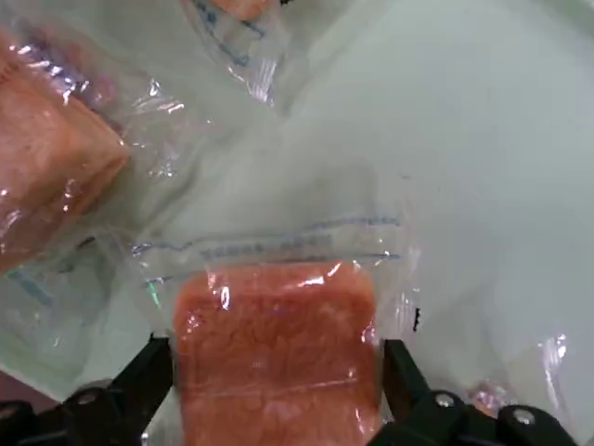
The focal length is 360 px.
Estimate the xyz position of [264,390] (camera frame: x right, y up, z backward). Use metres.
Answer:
(-0.012, -0.060, -0.132)

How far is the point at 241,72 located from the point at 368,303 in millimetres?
108

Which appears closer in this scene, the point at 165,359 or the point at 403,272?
the point at 165,359

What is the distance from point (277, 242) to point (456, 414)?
3.77 inches

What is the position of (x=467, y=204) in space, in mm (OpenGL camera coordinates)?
(76, 11, -162)

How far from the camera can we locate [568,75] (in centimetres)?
15.6

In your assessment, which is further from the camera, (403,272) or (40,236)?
(403,272)

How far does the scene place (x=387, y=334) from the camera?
0.549ft

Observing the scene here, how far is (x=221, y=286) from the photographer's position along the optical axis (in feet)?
0.416

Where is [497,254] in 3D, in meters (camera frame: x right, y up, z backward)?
(0.092, -0.012, -0.165)

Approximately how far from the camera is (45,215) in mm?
130

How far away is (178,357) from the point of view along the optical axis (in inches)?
5.12

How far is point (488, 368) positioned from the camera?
0.171m

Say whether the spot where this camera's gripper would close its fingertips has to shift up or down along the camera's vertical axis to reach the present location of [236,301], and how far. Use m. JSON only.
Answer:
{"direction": "up", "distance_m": 0.025}

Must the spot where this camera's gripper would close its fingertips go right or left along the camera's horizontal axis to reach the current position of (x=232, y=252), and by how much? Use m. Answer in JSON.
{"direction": "left", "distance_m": 0.021}

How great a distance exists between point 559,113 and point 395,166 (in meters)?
0.076

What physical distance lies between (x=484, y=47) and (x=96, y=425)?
190mm

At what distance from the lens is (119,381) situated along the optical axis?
0.108 meters

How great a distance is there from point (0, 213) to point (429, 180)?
0.164 m

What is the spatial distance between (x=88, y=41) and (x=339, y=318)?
0.152 m

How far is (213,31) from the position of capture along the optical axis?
0.149 metres

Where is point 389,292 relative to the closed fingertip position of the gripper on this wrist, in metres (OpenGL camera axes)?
(0.050, 0.021, -0.009)

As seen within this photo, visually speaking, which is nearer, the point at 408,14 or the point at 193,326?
the point at 193,326

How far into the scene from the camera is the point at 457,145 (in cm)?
15.9

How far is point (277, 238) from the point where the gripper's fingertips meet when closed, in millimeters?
46
